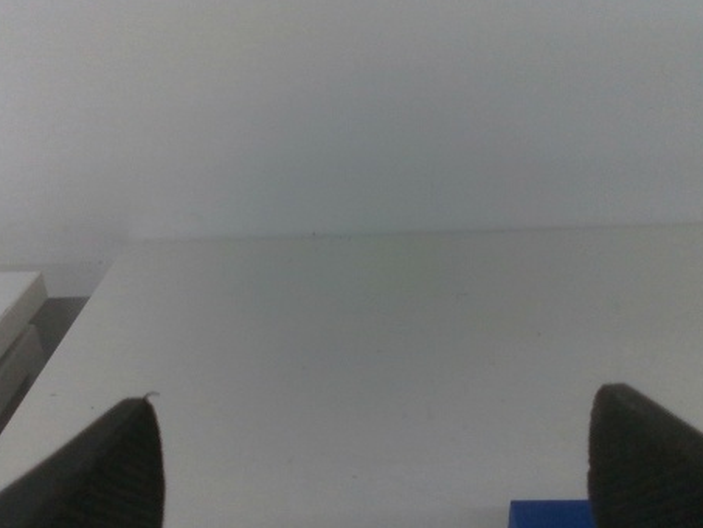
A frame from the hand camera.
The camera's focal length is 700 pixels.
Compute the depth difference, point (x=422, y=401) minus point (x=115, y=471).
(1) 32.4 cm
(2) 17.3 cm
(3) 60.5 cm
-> (1) 32.4 cm
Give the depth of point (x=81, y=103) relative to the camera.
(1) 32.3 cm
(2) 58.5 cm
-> (2) 58.5 cm
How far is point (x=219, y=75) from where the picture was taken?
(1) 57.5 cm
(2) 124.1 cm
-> (1) 57.5 cm
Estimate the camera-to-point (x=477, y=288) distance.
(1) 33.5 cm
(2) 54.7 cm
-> (2) 54.7 cm
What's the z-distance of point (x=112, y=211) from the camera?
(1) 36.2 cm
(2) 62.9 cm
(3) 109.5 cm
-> (2) 62.9 cm
